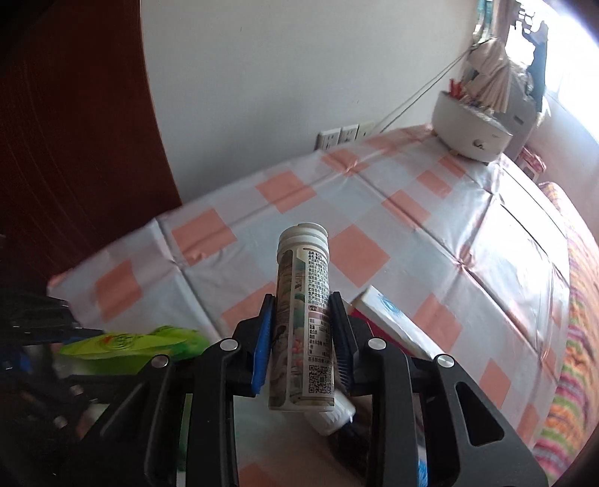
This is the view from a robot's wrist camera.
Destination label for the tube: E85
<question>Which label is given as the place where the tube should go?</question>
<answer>The tube should go to E85.</answer>
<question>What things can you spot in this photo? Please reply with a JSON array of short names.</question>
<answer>["black gripper", "white capped tube", "checked cover", "green packet", "small box", "dark bottle with a white cap", "white container", "wall sockets", "striped colourful fabric"]</answer>
<question>Tell me the distance between the camera and the white tube at <303, 318>.</question>
<answer>about 10.7 cm</answer>
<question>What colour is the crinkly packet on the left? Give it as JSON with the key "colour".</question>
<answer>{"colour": "green"}</answer>
<question>Distance between the white pot at <469, 131> and point <243, 393> please</question>
<answer>about 56.0 cm</answer>
<question>What's the depth to the white pot at <469, 131>?</question>
<answer>about 34.9 cm</answer>
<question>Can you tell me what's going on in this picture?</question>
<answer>A black gripper is holding a white capped tube with printed labelling above a surface spread with a checked cover, with a few other items lying nearby.</answer>
